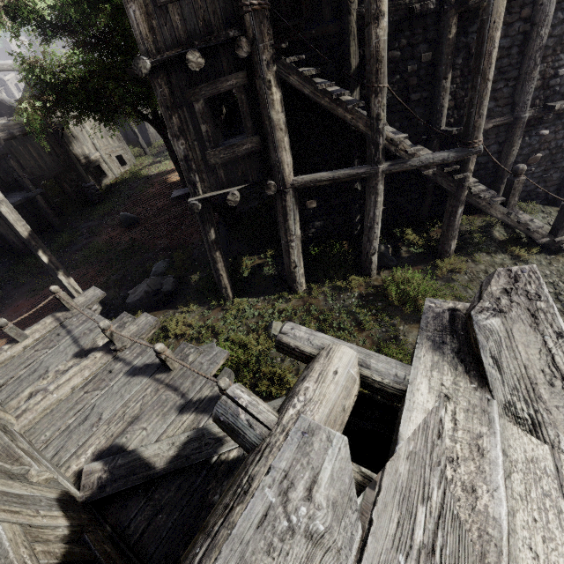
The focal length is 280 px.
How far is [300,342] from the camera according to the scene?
2311 millimetres

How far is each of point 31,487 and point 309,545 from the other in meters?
3.86

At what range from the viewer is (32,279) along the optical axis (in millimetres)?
13172

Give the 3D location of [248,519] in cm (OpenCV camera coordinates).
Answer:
(-15, 106, 125)

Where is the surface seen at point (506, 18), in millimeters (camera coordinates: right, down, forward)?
(5691, -6698, 7156)

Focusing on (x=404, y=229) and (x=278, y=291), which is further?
(x=404, y=229)

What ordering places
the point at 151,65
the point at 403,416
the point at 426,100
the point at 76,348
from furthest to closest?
the point at 426,100
the point at 76,348
the point at 151,65
the point at 403,416

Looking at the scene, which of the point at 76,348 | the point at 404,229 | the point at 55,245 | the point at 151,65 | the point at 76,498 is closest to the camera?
the point at 76,498

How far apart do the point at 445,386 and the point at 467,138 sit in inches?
287

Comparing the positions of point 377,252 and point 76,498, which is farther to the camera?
point 377,252

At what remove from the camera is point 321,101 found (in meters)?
6.14

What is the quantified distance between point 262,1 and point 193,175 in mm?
3550

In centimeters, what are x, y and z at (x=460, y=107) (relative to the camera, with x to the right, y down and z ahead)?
(525, -515, 830)

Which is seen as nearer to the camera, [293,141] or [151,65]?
[151,65]

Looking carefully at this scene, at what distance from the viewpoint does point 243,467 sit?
1574mm

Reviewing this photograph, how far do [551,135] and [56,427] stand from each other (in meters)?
14.7

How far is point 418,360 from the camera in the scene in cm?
204

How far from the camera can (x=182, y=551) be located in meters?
3.42

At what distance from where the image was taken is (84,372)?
5.52m

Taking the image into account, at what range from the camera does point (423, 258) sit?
911cm

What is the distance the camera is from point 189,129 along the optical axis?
6.40 m

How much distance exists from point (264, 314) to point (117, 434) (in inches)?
189

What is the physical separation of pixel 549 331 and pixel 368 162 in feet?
20.2
